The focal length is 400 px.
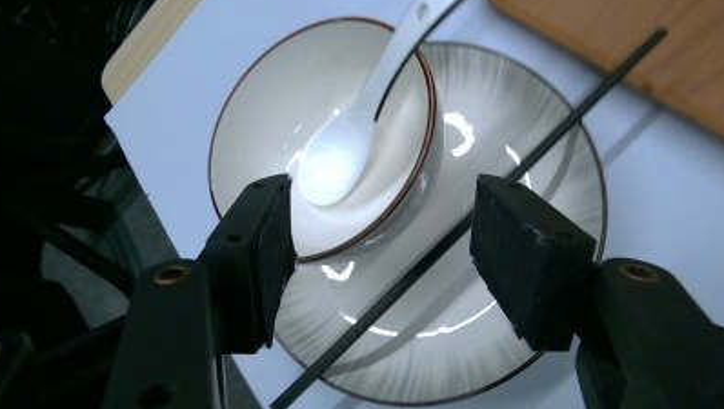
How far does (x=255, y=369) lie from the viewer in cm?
23.6

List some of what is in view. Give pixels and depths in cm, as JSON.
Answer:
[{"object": "plate", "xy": [464, 302], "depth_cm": 19.3}, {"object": "white bowl", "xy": [273, 108], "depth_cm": 21.3}, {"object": "spoon", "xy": [355, 124], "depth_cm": 20.1}]

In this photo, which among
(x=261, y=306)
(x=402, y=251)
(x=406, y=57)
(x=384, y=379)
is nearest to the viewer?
(x=261, y=306)

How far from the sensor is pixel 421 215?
212mm

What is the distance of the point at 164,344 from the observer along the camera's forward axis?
0.185 feet

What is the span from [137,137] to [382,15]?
23.5 centimetres

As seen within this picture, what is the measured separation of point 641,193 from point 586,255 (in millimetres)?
134

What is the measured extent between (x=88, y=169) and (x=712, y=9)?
4.471ft

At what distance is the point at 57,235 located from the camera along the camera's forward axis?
0.998 meters

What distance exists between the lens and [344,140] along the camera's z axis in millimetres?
210

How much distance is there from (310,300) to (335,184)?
67 millimetres

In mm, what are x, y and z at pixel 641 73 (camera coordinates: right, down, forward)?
(131, -62, 185)

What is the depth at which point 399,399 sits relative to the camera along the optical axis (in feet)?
0.566

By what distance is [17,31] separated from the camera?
982 millimetres

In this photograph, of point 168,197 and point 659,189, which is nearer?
point 659,189

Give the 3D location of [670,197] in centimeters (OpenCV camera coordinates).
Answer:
(13.5, -0.3, 17.2)

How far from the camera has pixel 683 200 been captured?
17.0 centimetres

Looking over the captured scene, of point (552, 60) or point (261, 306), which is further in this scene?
point (552, 60)
